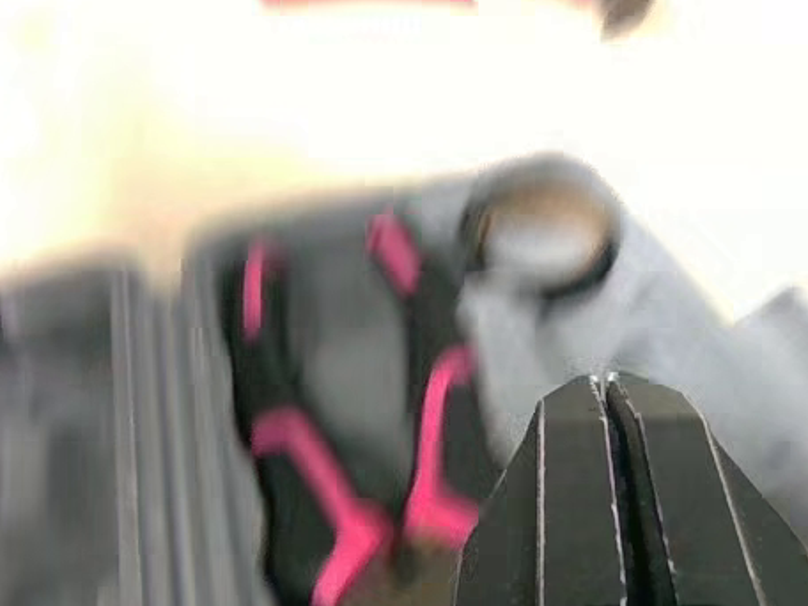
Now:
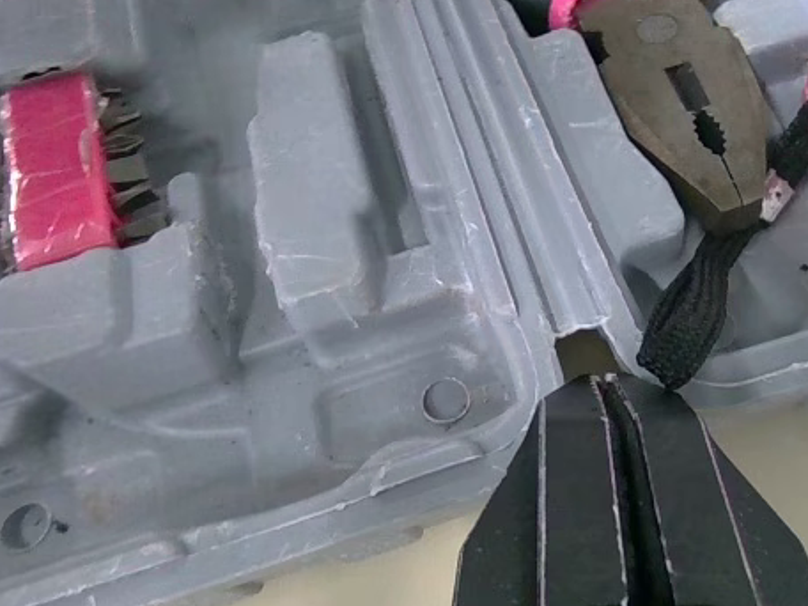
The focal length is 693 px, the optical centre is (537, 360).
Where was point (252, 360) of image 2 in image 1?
out of view
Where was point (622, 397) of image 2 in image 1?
on the gripper
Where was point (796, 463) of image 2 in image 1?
out of view
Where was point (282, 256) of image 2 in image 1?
out of view
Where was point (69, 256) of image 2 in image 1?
out of view
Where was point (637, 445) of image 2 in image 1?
on the gripper
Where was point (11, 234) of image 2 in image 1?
out of view
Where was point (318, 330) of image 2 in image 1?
out of view
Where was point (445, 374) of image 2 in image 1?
out of view
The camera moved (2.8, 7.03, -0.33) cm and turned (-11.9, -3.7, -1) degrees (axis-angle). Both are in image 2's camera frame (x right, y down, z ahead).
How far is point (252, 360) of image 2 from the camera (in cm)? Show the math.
In image 1: out of view, so can't triangulate
Depth by eye ≈ 11.6 cm
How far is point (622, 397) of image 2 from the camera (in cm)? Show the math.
In image 1: it moves with the camera, so can't triangulate
Depth by eye ≈ 9.1 cm
